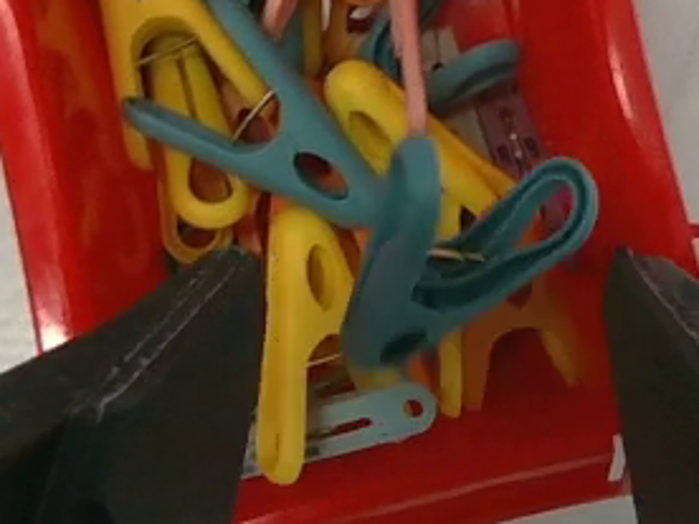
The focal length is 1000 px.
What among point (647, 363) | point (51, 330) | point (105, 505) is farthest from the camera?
point (51, 330)

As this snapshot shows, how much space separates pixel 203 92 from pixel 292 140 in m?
0.033

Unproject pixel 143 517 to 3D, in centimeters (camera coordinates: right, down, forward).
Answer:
(-1.9, 2.4, 9.9)

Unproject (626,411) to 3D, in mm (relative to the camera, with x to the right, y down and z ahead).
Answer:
(38, 20, 138)

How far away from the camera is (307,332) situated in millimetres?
215

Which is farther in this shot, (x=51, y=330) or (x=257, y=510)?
(x=257, y=510)

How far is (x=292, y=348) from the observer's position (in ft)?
0.704

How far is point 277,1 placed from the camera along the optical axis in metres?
0.206

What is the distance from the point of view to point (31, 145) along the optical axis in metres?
0.179

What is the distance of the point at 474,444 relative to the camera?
22.6 cm

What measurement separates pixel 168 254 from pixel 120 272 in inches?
0.98

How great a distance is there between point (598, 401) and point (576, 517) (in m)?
0.059

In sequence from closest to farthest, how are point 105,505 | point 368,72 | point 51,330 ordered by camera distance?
point 105,505
point 51,330
point 368,72

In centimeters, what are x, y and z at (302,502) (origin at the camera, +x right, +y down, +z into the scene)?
(-1.0, 5.1, 22.5)

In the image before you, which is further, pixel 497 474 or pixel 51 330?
pixel 497 474

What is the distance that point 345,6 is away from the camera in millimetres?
224

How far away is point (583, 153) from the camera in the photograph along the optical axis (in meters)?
0.202

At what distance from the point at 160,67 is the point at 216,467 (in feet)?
0.406

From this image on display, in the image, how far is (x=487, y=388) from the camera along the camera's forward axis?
234 millimetres

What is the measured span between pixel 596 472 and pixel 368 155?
0.285ft

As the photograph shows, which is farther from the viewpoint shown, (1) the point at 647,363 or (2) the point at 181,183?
(2) the point at 181,183

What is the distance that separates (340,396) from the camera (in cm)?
22.5

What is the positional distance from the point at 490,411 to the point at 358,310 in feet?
0.152
